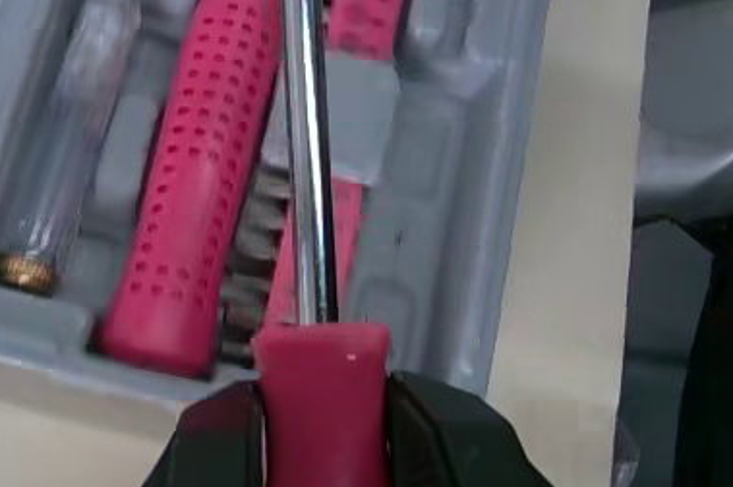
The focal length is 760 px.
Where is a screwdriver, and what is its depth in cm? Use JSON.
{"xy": [60, 165], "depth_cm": 17.0}
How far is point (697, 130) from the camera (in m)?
0.31
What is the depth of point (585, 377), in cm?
19.6
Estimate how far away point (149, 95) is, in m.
0.18
